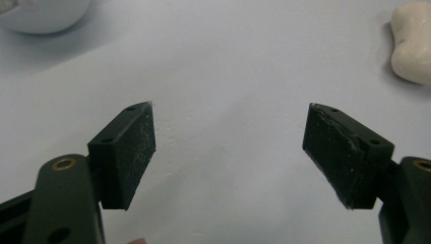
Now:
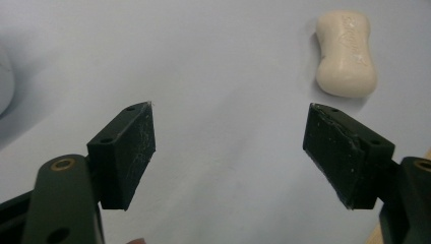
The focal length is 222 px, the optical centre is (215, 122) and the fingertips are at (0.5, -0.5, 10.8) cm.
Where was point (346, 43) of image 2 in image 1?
[430, 29]
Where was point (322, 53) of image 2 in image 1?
[397, 39]
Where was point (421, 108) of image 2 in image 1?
out of view
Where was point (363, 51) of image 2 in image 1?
out of view
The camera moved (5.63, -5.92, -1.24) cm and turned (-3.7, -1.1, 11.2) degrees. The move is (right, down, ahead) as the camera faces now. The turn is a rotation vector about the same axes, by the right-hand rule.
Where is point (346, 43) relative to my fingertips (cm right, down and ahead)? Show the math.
Same point in image 1: (430, 29)
Lens distortion: small
Corrected for the turn = (430, 29) rotated by (3.7, 1.1, -11.2) degrees = (422, -34)
Disparity in y = -34 − 43 = -77 px
Pixels from centre = -34 − 122 = -156 px
Depth = (focal length × move down − pixels from centre × move ahead) / disparity = (222 × (-5.92) − (-156) × (-1.24)) / (-77) = (-1314.24 − 193.44) / (-77) = -1507.68 / (-77) = 19.6 cm
Right of the camera = (x − centre x) × depth / focal length = (346 − 215) × 19.6 / 222 = 11.6 cm
Down from the camera = (y − centre y) × depth / focal length = (43 − 122) × 19.6 / 222 = -7.0 cm
Offset = (right, down, depth) − fingertips = (11.6, -7.0, 19.6) − (0.5, -0.5, 10.8) = (11.1, -6.5, 8.8) cm
Would the fingertips close on that exact spot? no
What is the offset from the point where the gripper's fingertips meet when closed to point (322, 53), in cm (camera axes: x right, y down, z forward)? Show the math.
Same point in image 1: (397, 39)
Lens distortion: small
Corrected for the turn = (397, 39) rotated by (3.7, 1.1, -11.2) degrees = (388, -15)
Disparity in y = -15 − 53 = -68 px
Pixels from centre = -15 − 122 = -137 px
Depth = (focal length × move down − pixels from centre × move ahead) / disparity = (222 × (-5.92) − (-137) × (-1.24)) / (-68) = (-1314.24 − 169.88) / (-68) = -1484.12 / (-68) = 21.8 cm
Right of the camera = (x − centre x) × depth / focal length = (322 − 215) × 21.8 / 222 = 10.5 cm
Down from the camera = (y − centre y) × depth / focal length = (53 − 122) × 21.8 / 222 = -6.8 cm
Offset = (right, down, depth) − fingertips = (10.5, -6.8, 21.8) − (0.5, -0.5, 10.8) = (10.0, -6.3, 11.0) cm
Would the fingertips close on that exact spot? no
